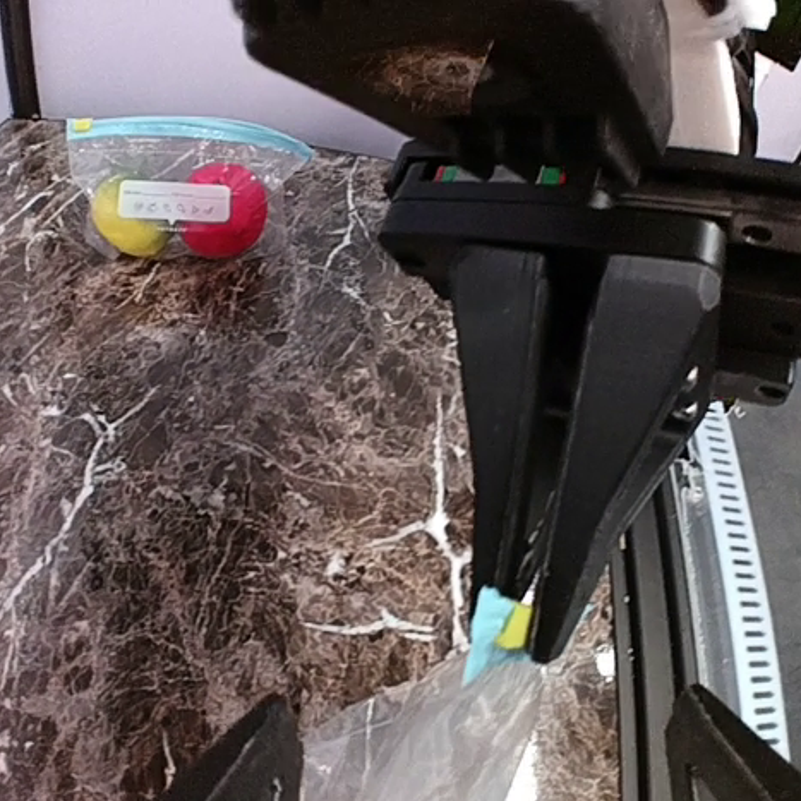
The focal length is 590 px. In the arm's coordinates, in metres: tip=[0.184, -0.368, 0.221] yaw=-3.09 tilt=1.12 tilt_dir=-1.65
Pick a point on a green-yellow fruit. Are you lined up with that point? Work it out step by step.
Green-yellow fruit: pixel (138, 237)
Where the gripper would land if lowered vertically: (375, 782)
Error right in the image ≈ -0.218 m
Error up in the image ≈ 0.328 m
Image right, in the arm's axes = (cos(yaw), sin(yaw)) = (cos(-3.09), sin(-3.09)) = (-0.999, -0.052)
Image up, in the arm's axes = (-sin(yaw), cos(yaw)) = (0.052, -0.999)
Move = error right × image right + error up × image up = -0.218 × (-0.999, -0.052) + 0.328 × (0.052, -0.999) = (0.235, -0.316) m
Goal = tip + move = (0.184, -0.368) + (0.235, -0.316) = (0.419, -0.684) m
Length of the move = √(0.235² + (-0.316)²) = 0.394 m
Lined up (within 0.02 m)? 0.394 ≥ 0.02, so no
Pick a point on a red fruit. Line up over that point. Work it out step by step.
Red fruit: pixel (225, 239)
Where the gripper would land if lowered vertically: (375, 782)
Error right in the image ≈ -0.151 m
Error up in the image ≈ 0.344 m
Image right, in the arm's axes = (cos(yaw), sin(yaw)) = (cos(-3.09), sin(-3.09)) = (-0.999, -0.052)
Image up, in the arm's axes = (-sin(yaw), cos(yaw)) = (0.052, -0.999)
Move = error right × image right + error up × image up = -0.151 × (-0.999, -0.052) + 0.344 × (0.052, -0.999) = (0.169, -0.336) m
Goal = tip + move = (0.184, -0.368) + (0.169, -0.336) = (0.353, -0.704) m
Length of the move = √(0.169² + (-0.336)²) = 0.376 m
Lined up to begin with (within 0.02 m)? 0.376 ≥ 0.02, so no
